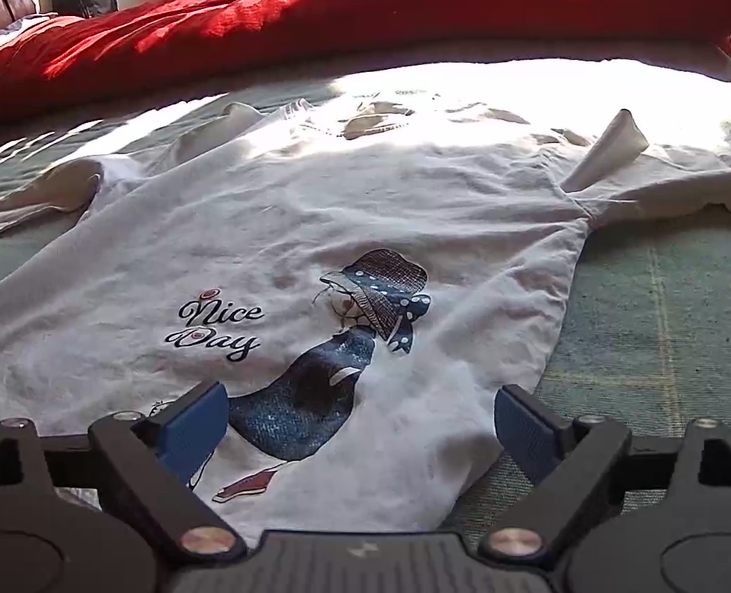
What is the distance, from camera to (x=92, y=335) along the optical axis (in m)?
0.325

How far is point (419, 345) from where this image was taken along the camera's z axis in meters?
0.278

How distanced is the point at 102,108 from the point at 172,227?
64.5 centimetres

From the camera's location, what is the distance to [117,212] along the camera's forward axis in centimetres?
43.0

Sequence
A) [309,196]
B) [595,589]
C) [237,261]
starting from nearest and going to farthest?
[595,589] → [237,261] → [309,196]

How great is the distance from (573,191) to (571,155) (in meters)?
0.060

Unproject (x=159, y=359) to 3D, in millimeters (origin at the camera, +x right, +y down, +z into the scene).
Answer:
(-124, 39, 296)

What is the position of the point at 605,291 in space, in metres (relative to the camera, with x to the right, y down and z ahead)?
(0.144, -0.002, 0.289)

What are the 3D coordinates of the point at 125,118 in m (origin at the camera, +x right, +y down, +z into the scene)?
(-0.404, -0.294, 0.771)

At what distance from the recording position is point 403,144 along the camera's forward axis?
0.457 m

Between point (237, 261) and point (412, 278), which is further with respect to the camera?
point (237, 261)

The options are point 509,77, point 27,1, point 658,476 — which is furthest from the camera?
point 27,1

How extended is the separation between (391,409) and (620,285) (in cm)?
16.0

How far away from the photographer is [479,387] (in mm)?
250

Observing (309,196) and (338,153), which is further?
(338,153)

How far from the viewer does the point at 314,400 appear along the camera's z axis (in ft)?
0.854

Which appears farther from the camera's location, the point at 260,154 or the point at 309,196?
the point at 260,154

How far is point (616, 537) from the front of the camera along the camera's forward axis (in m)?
0.054

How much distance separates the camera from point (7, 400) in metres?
0.289

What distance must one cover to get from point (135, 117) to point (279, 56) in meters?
0.263

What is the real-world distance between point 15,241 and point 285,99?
1.280 feet

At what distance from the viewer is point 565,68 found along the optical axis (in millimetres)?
602

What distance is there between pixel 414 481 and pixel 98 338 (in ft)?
0.763
